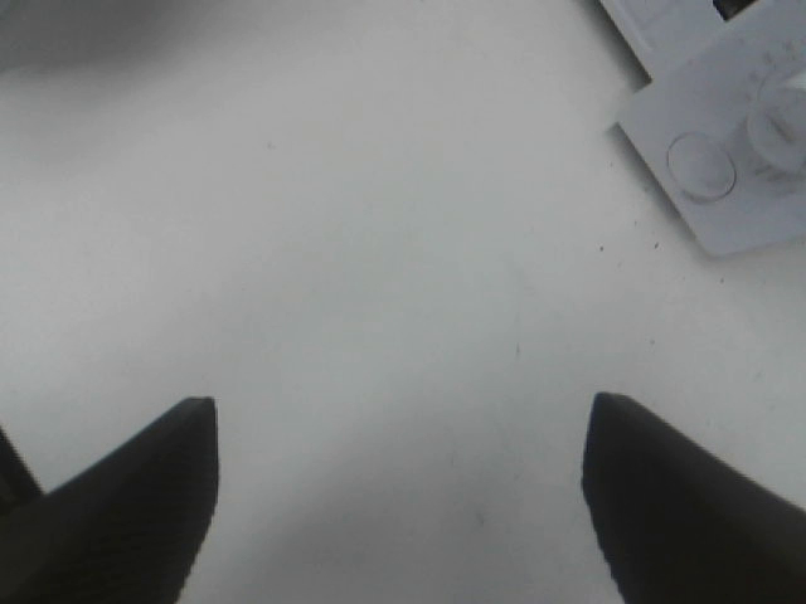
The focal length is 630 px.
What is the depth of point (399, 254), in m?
0.304
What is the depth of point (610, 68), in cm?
36.3
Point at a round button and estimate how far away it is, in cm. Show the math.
Position in the image: (702, 167)
Edge pixels: (677, 137), (722, 196)
Span in pixels = sqrt((722 - 677)^2 + (196 - 137)^2) = 74 px
Physical span: about 3.5 cm
Depth = focal length * physical span / span in pixels = 630 * 3.5 / 74 = 29.8 cm
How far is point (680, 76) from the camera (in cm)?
28.4
